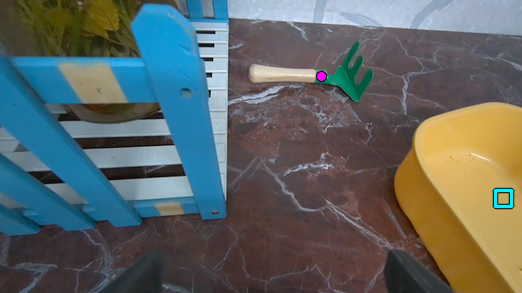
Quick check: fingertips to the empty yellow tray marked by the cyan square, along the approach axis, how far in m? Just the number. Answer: 0.120
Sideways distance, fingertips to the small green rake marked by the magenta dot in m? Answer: right: 0.064
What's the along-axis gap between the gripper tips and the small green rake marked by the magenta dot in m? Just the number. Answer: 0.248
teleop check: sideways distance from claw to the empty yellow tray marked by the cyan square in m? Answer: right: 0.234
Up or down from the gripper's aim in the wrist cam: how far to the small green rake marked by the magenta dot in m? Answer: up: 0.009
